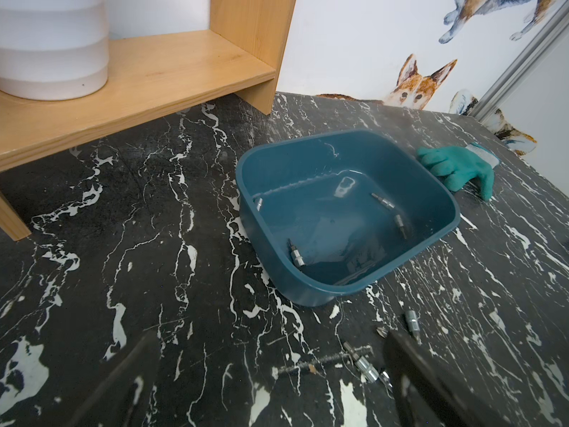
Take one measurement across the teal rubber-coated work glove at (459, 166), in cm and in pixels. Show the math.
True size: about 13.5 cm
Opposite edges: (418, 156), (493, 175)
Size in pixels = sqrt((493 - 418)^2 + (175 - 156)^2) = 77 px
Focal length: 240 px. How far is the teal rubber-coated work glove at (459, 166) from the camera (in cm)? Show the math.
Distance from the camera = focal length * true size / size in pixels = 240 * 13.5 / 77 = 42.1 cm
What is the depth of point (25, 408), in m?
0.149
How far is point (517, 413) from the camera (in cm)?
21.5
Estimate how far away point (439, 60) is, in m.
0.549
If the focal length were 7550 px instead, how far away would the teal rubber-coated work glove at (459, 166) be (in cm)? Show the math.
Distance from the camera = focal length * true size / size in pixels = 7550 * 13.5 / 77 = 1323.7 cm
